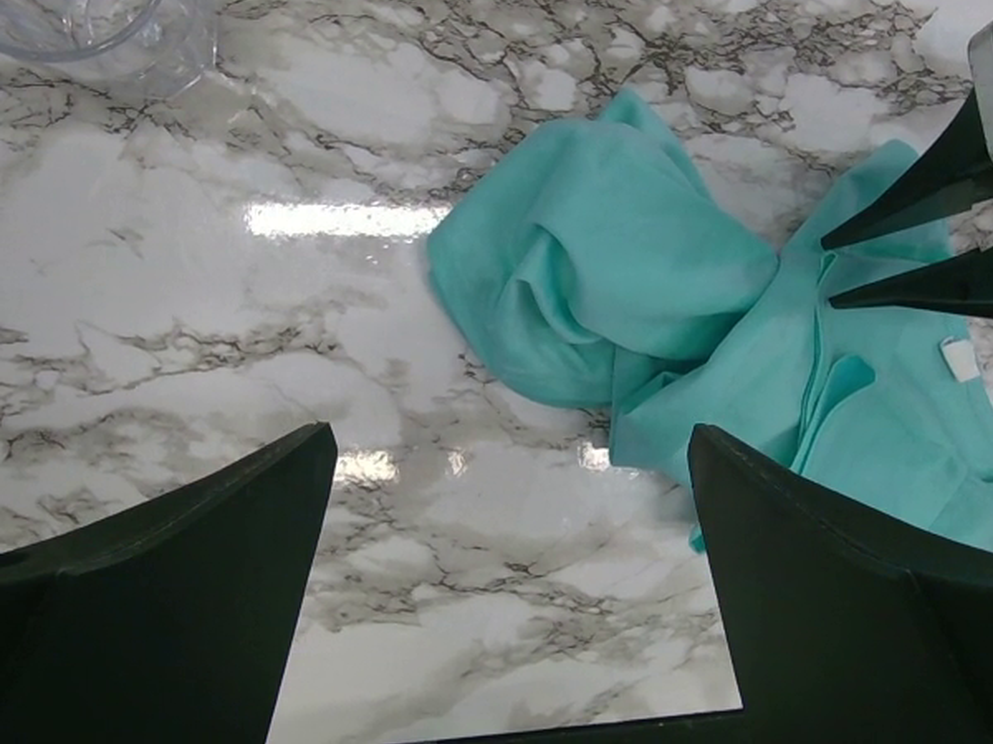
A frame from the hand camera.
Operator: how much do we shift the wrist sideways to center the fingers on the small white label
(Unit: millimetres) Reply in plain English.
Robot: Maybe 265 millimetres right.
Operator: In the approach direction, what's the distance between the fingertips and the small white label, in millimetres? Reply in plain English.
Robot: 171 millimetres in the pointing direction.
